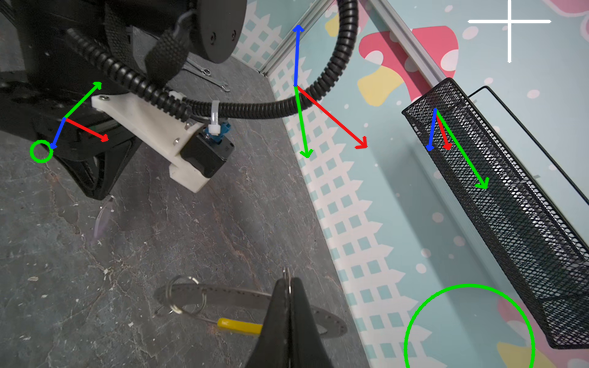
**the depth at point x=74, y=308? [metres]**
0.213

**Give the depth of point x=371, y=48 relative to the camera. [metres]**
0.611

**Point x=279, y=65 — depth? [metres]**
0.837

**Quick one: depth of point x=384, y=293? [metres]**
0.535

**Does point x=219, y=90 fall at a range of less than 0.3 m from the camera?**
no

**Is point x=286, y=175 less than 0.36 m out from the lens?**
no

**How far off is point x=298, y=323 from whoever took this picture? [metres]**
0.068

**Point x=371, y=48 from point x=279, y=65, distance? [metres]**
0.368

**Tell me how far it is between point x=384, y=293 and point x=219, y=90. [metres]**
0.668

